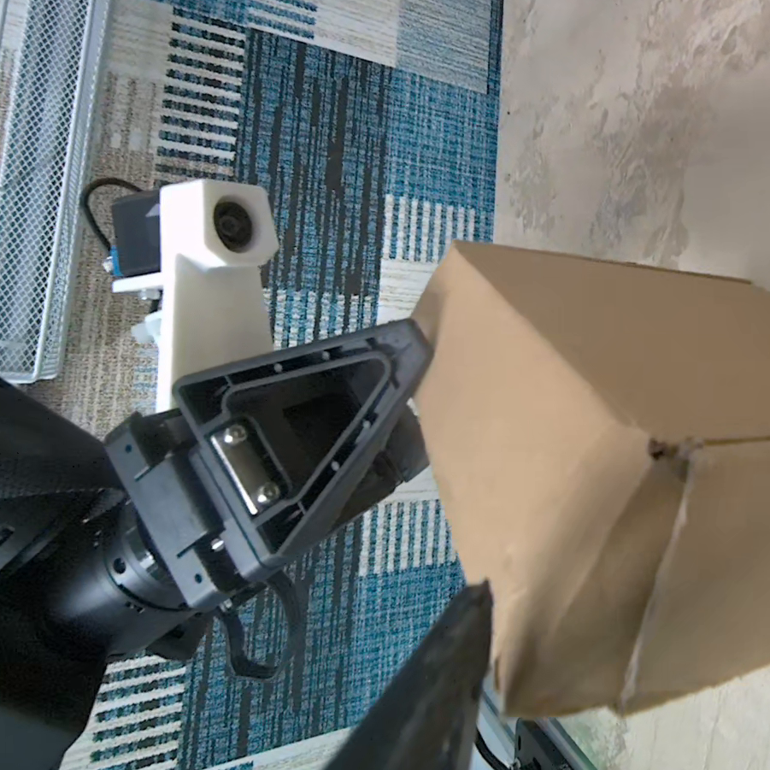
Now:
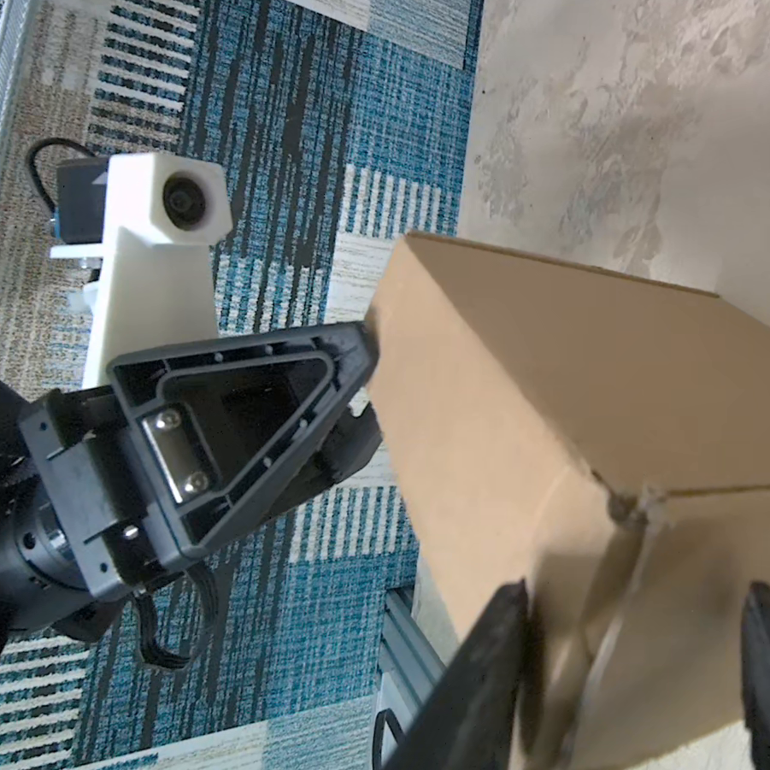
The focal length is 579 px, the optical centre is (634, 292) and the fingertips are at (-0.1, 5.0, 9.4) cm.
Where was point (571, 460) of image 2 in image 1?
[613, 413]
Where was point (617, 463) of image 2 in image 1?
[657, 419]
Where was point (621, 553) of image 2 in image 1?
[665, 488]
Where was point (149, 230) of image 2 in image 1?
[204, 254]
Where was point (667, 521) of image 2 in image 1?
[706, 464]
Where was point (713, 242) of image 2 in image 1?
[738, 232]
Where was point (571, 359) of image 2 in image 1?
[611, 342]
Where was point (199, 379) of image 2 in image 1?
[261, 392]
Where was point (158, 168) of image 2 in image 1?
[206, 195]
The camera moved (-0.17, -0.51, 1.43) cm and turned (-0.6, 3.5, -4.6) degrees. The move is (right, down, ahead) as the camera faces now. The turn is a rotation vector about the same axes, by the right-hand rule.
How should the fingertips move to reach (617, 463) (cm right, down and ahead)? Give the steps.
In image 1: (657, 419)
Lens distortion: small
Without the rotation = (657, 419) rotated by (0.6, -3.5, 4.6) degrees = (612, 413)
Parallax in y = 413 - 463 = -50 px
Pixels from centre = 413 - 292 = 121 px
Depth = (focal length * move down - pixels from centre * move ahead) / parallax = (579 * (-0.51) - 121 * 1.43) / (-50) = (-295.29 - 173.03) / (-50) = -468.32 / (-50) = 9.4 cm
Right of the camera ≈ -0.3 cm
Down from the camera ≈ 2.6 cm
From the fingertips = (right, down, depth) - fingertips = (-0.3, 2.6, 9.4) - (-0.1, 5.0, 9.4) = (-0.2, -2.4, 0.0) cm
Is that point where the fingertips would close? no
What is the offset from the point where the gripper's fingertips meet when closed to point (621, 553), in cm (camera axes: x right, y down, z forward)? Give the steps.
In image 1: (665, 488)
Lens distortion: small
Without the rotation = (665, 488) rotated by (0.6, -3.5, 4.6) degrees = (614, 482)
Parallax in y = 482 - 553 = -71 px
Pixels from centre = 482 - 292 = 190 px
Depth = (focal length * move down - pixels from centre * move ahead) / parallax = (579 * (-0.51) - 190 * 1.43) / (-71) = (-295.29 - 271.7) / (-71) = -566.99 / (-71) = 8.0 cm
Right of the camera ≈ -0.2 cm
Down from the camera ≈ 3.4 cm
From the fingertips = (right, down, depth) - fingertips = (-0.2, 3.4, 8.0) - (-0.1, 5.0, 9.4) = (-0.1, -1.6, -1.4) cm
Is that point where the fingertips would close? no
